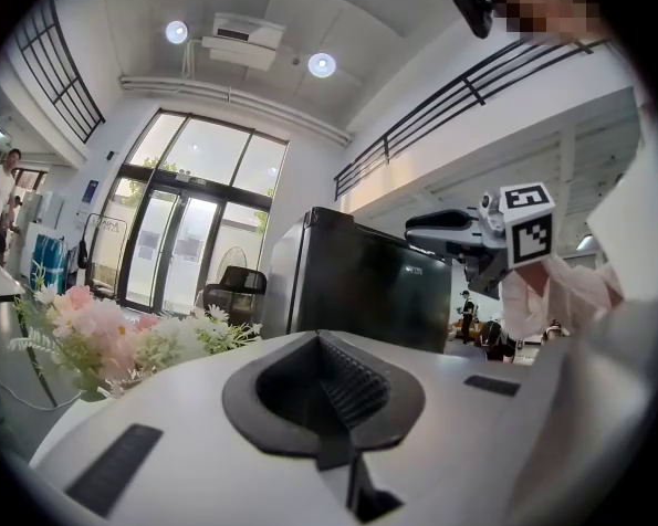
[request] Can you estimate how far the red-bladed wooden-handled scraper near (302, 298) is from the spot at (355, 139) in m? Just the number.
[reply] Red-bladed wooden-handled scraper not visible
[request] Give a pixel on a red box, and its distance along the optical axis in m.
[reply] No red box in this image
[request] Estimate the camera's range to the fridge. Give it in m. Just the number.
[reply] 0.25
